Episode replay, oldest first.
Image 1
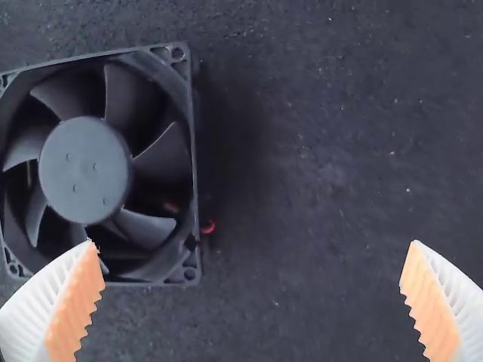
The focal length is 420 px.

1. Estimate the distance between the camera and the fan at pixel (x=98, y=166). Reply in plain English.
Maybe 15.0 cm.
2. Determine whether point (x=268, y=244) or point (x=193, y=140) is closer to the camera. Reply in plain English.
That's point (x=193, y=140).
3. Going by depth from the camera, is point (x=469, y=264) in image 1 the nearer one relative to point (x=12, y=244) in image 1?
nope
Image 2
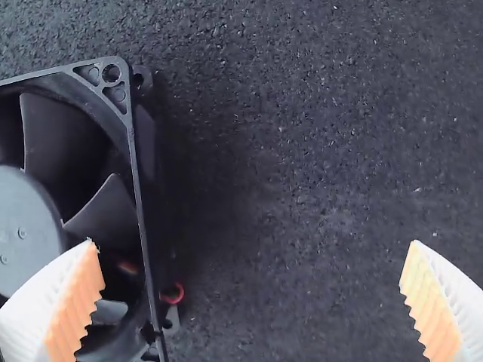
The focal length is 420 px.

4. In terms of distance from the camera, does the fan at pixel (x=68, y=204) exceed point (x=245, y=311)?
nope
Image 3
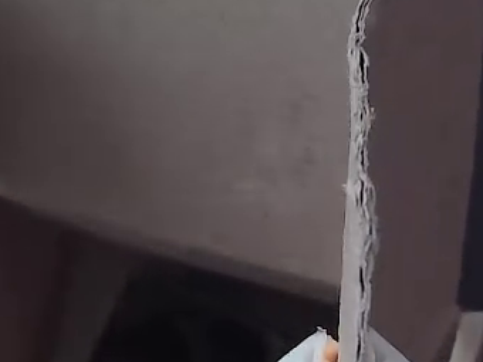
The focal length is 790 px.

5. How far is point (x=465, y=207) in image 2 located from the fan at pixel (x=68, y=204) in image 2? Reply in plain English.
The distance is about 13.3 cm.
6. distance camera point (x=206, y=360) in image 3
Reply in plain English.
27.6 cm.
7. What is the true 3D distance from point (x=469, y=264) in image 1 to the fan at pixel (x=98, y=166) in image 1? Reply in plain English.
I'd say 18.3 cm.
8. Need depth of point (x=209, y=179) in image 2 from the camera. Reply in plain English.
Looks like 13.1 cm.
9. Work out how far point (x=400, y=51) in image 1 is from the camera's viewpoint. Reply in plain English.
17.1 cm from the camera.
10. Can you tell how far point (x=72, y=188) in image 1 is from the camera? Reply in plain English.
15.1 cm.
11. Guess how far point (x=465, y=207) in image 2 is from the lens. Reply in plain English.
Point (x=465, y=207) in image 2 sits about 13.4 cm away.
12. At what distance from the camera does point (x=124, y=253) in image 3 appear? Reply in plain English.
It's about 30.6 cm away.
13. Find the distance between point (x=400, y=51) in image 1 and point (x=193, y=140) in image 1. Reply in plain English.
Best guess: 10.4 cm.
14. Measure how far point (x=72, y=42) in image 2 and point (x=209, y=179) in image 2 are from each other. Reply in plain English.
I get 6.8 cm.
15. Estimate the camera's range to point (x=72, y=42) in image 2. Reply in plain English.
I'd say 12.2 cm.
